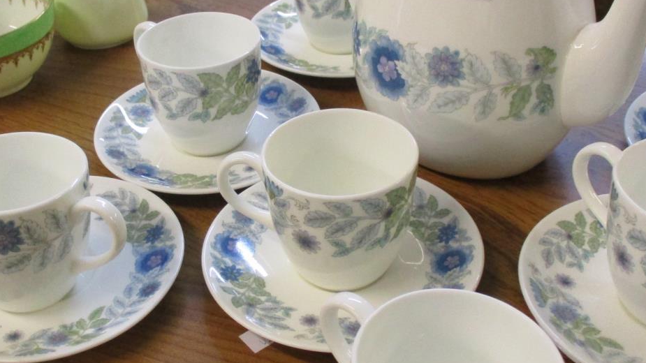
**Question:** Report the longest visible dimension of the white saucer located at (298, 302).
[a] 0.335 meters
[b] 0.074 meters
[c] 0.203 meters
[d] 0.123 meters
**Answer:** [d] 0.123 meters

